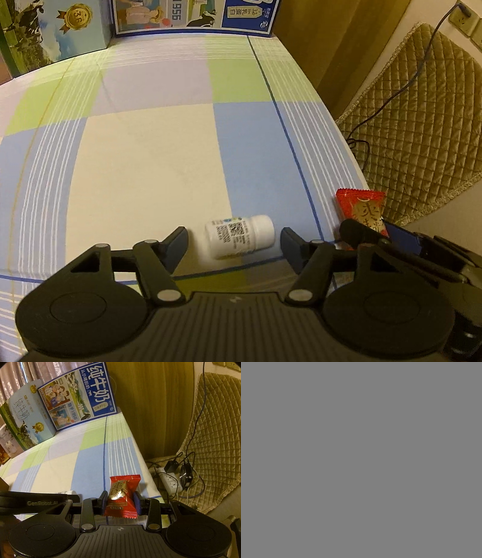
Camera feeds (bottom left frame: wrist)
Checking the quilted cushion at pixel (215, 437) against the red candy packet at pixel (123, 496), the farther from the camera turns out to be the quilted cushion.
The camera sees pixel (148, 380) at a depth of 16.7 inches.
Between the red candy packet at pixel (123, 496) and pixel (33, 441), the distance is 19.6 inches.
